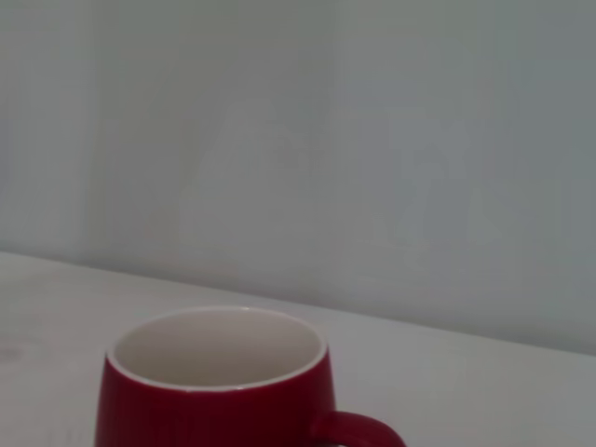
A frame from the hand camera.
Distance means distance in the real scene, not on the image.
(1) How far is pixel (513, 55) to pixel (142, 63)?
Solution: around 327 mm
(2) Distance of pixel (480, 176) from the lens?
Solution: around 451 mm
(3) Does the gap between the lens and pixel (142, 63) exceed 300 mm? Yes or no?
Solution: yes
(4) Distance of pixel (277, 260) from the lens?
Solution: around 528 mm
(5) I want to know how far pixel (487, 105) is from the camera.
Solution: around 438 mm
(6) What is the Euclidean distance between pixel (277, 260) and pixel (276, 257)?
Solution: around 3 mm
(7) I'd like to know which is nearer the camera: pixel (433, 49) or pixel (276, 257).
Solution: pixel (433, 49)
